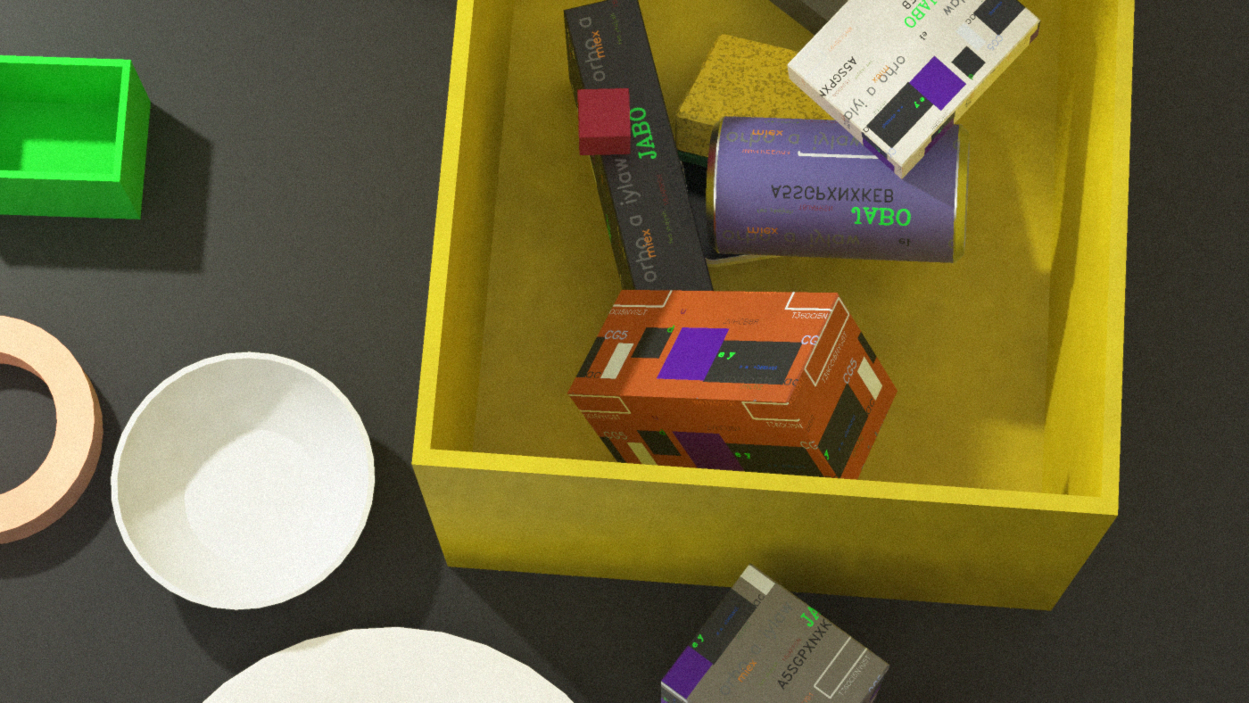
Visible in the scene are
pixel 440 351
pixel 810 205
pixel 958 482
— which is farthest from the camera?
pixel 958 482

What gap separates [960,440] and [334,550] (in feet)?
1.041

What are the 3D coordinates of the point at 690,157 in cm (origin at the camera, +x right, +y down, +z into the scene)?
(3.3, -9.8, 147.3)

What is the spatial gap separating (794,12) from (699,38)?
0.051 metres

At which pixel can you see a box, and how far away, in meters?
(652, 165), 1.411 meters

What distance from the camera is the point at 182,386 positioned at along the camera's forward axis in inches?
57.04

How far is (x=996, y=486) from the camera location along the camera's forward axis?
57.58 inches

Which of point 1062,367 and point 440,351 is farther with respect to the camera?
point 1062,367

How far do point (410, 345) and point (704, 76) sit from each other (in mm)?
202

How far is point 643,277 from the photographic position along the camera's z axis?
4.580 ft

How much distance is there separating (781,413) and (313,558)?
288 millimetres

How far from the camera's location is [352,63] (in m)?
1.530

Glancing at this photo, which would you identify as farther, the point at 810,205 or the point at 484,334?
the point at 484,334

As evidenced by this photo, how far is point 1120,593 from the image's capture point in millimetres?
1450

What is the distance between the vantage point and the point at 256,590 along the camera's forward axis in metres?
1.435

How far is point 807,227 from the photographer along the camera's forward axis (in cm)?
138.0

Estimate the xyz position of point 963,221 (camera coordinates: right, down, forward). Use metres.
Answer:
(0.159, -0.061, 1.371)

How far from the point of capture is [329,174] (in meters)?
1.514
